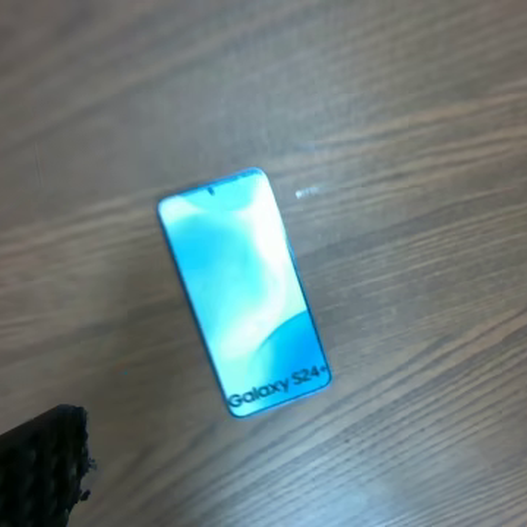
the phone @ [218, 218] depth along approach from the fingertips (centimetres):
22.3
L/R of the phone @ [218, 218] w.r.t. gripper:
left
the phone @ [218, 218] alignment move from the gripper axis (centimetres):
left: 6.4, down: 3.9
